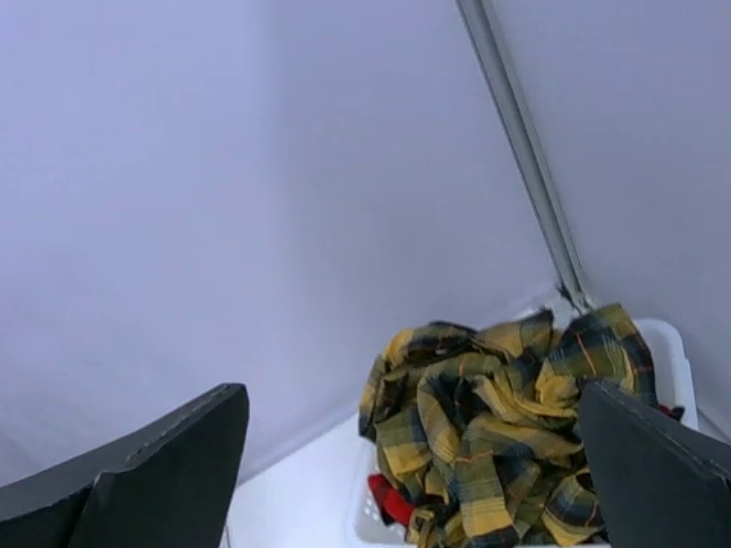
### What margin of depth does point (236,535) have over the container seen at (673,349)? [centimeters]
roughly 25.2 centimeters

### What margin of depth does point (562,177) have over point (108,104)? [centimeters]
roughly 10.5 centimeters

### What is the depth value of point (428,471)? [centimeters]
roughly 59.3 centimeters

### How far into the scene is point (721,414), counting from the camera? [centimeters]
roughly 63.6 centimeters

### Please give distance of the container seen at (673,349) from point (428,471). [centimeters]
roughly 27.2 centimeters

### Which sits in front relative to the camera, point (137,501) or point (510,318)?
point (137,501)

